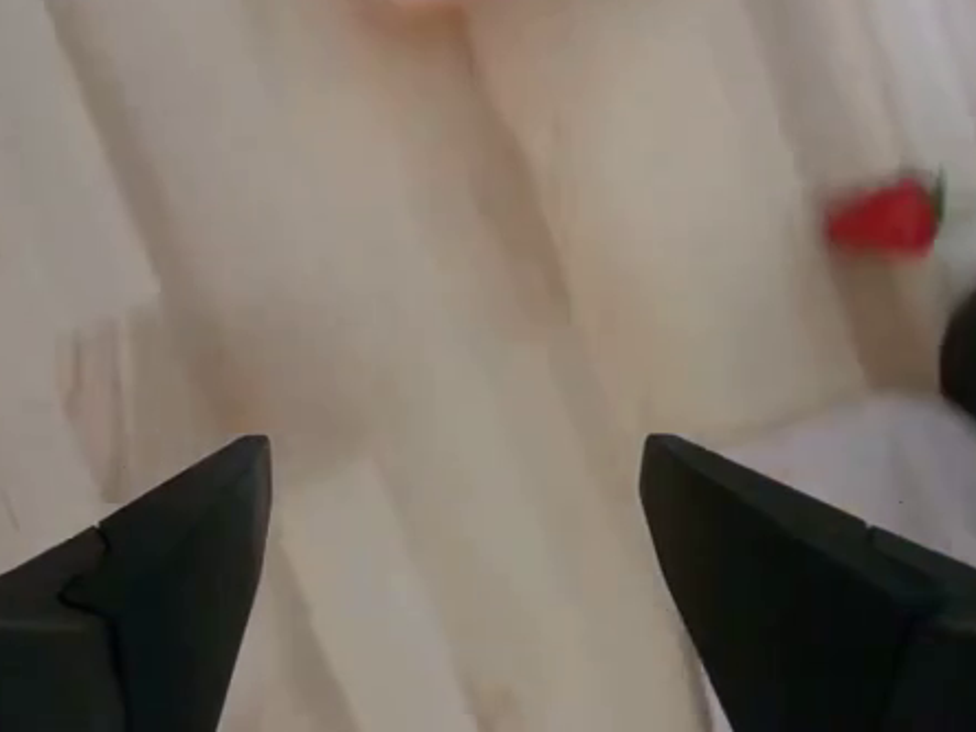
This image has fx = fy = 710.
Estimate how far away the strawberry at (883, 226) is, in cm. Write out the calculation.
Real size ≈ 3.0 cm
Opposite edges: (883, 181), (883, 258)
Size in the image = 258 - 181 = 77 px
Distance = focal length * real size / size in the image = 710 * 3.0 / 77 = 27.7 cm
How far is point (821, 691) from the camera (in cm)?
7.1
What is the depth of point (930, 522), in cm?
29.0
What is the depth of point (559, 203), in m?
0.27
